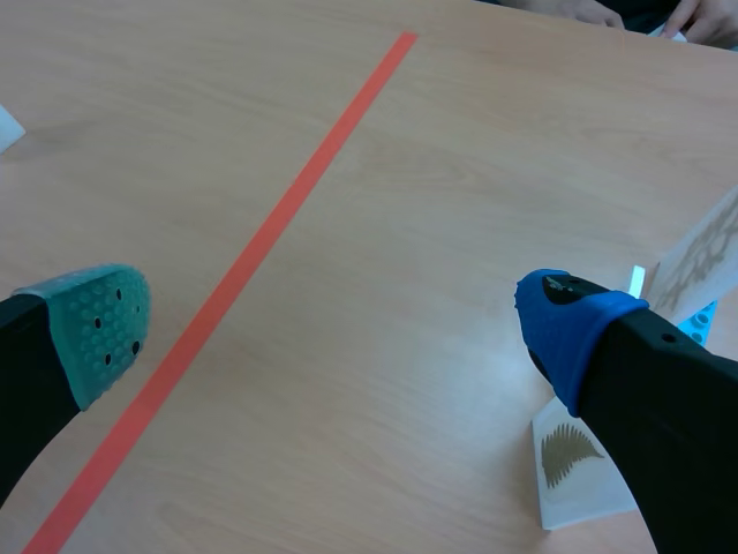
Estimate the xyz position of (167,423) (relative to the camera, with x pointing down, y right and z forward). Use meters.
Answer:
(0.102, -0.143, 0.308)

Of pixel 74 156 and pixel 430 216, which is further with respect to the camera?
pixel 74 156

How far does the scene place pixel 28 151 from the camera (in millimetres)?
449

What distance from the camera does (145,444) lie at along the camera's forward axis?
300 millimetres

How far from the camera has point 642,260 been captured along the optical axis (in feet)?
1.184

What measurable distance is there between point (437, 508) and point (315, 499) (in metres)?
0.076

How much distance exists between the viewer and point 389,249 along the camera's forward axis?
1.227 feet

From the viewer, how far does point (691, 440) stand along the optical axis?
0.065m

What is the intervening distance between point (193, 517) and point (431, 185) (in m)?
0.312

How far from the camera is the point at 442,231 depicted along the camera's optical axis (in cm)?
38.1

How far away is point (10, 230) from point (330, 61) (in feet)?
1.166

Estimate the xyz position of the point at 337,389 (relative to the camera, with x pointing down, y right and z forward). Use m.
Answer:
(0.080, -0.027, 0.316)

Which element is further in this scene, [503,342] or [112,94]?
[112,94]

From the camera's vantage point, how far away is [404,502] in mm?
279

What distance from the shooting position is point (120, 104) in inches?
18.89

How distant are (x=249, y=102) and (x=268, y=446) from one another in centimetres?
34.9

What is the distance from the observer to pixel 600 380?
8.7 centimetres

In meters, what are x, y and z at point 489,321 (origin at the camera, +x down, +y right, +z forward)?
(0.035, 0.085, 0.339)

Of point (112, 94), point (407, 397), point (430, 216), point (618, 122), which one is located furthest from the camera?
point (112, 94)

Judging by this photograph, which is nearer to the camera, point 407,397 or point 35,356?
point 35,356

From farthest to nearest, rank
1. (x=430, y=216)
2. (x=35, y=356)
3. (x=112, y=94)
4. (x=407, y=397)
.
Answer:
(x=112, y=94), (x=430, y=216), (x=407, y=397), (x=35, y=356)

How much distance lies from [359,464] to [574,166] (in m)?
0.319

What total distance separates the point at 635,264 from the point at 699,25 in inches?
18.77
